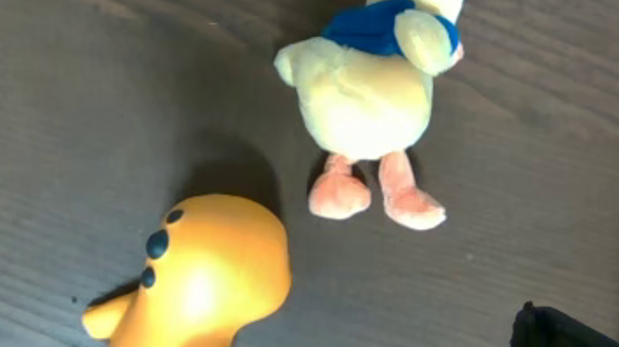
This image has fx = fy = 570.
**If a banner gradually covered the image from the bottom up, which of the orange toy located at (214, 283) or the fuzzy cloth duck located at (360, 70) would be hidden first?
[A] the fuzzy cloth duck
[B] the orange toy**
B

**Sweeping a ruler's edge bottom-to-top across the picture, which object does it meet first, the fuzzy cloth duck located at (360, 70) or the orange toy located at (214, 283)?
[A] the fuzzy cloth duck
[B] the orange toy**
B

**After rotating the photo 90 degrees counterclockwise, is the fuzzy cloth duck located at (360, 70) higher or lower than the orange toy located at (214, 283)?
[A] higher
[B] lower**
A

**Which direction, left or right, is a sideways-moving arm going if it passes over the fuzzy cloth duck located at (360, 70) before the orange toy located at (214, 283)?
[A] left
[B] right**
A

